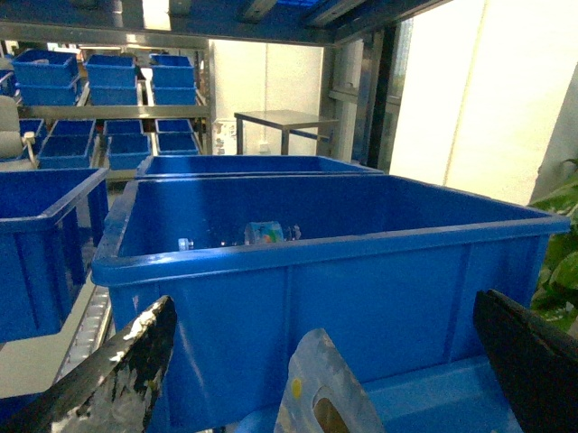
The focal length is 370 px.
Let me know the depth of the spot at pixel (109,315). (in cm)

It's roughly 58.9 centimeters from the lens.

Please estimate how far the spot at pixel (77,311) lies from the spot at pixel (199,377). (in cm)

roughly 39.8 centimeters

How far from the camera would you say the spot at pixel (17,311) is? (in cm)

The spot at pixel (17,311) sits about 47.9 centimeters away.

